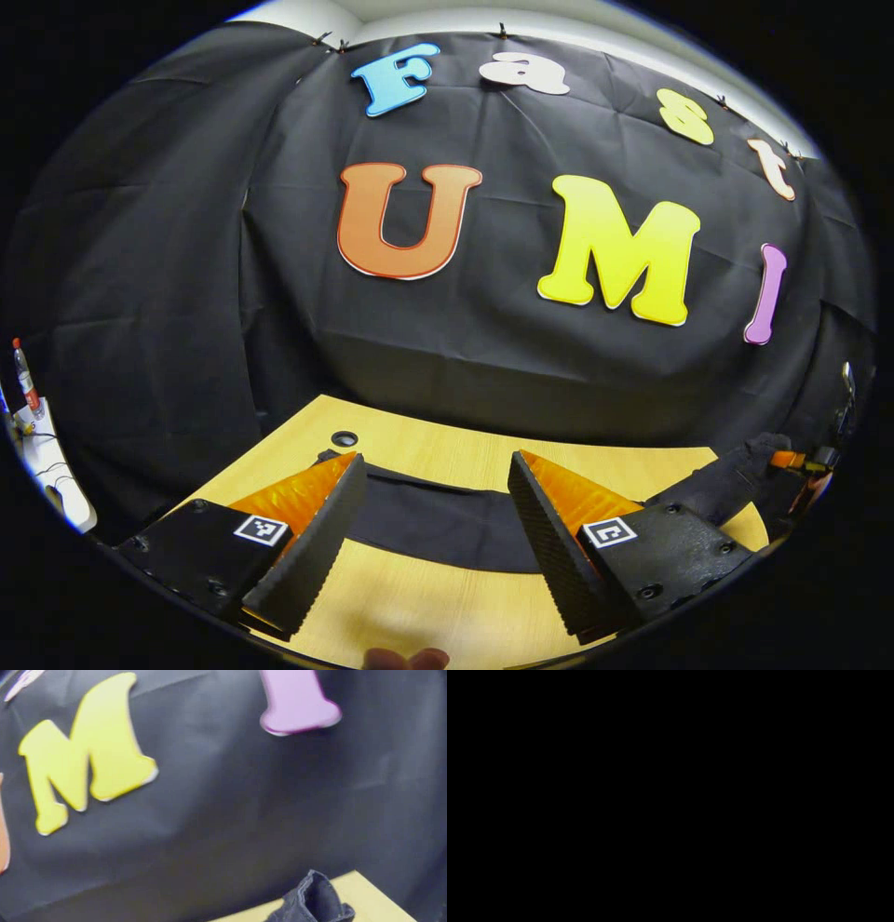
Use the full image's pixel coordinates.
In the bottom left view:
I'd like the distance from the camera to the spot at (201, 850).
47.4 centimeters
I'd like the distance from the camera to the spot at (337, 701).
45.0 centimeters
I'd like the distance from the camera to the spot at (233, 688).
44.2 centimeters
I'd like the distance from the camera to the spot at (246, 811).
46.6 centimeters
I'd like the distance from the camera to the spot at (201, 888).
49.1 centimeters
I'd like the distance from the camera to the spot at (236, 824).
46.8 centimeters
